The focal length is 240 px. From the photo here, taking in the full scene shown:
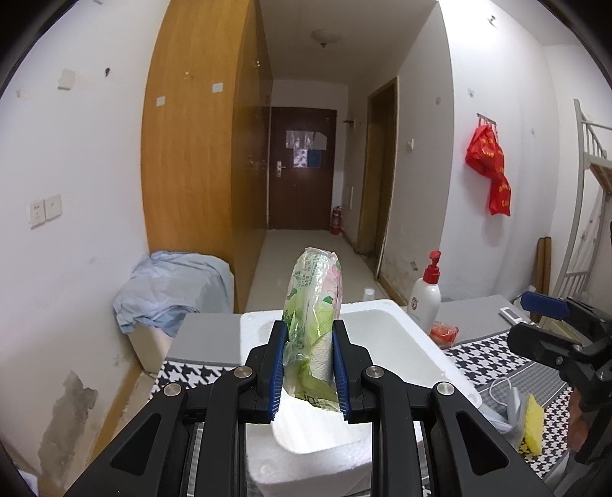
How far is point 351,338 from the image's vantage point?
0.261 meters

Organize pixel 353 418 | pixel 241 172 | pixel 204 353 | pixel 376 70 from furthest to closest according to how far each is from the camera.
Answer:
pixel 376 70, pixel 241 172, pixel 204 353, pixel 353 418

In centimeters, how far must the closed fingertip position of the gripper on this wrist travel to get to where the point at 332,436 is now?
20.0

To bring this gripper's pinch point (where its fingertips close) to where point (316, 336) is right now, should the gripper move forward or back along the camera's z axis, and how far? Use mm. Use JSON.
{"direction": "back", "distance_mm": 27}

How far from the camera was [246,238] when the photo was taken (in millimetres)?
1778

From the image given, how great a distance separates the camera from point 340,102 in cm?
311.7

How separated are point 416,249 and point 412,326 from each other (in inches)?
61.57

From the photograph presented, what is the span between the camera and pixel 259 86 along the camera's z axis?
1.742m

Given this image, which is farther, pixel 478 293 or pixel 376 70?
pixel 376 70

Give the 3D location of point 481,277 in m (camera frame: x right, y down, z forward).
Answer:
(1.344, 0.089, 1.463)

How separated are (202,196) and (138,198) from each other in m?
0.429

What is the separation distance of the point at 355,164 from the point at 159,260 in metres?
2.699

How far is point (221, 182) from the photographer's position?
46.17 inches

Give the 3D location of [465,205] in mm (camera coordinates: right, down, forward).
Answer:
(1003, -385, 1222)

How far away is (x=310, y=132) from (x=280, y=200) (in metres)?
1.222

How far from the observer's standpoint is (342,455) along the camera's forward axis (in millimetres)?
104

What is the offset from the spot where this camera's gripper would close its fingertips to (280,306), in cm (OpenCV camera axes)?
(-21.6, 29.2, 174.4)

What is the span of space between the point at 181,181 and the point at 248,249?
2.893 feet

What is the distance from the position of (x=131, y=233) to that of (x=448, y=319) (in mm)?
1494

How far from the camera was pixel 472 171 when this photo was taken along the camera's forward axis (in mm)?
1132

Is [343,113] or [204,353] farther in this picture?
[343,113]

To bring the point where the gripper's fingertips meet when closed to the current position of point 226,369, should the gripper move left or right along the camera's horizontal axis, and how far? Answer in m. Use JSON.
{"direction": "left", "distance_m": 0.136}

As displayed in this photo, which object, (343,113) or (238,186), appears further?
(343,113)

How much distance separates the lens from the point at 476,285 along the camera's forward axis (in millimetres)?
1485

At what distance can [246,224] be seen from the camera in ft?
5.969

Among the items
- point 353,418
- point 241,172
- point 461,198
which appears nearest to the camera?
point 353,418

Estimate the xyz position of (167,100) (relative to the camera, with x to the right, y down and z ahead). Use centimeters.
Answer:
(-80.1, -94.8, 91.6)
